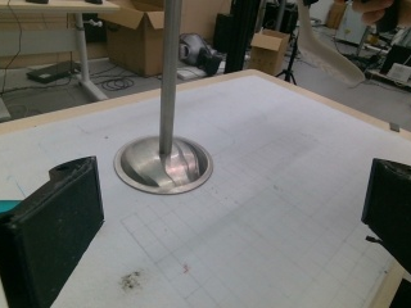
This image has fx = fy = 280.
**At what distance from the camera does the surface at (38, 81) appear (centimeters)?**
around 209.1 centimeters

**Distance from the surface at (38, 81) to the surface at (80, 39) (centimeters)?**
around 51.0 centimeters

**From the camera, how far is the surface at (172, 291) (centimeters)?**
around 26.6 centimeters

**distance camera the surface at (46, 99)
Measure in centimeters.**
around 188.5 centimeters

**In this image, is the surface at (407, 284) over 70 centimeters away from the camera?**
no

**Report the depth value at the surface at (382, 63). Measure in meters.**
around 3.388 meters

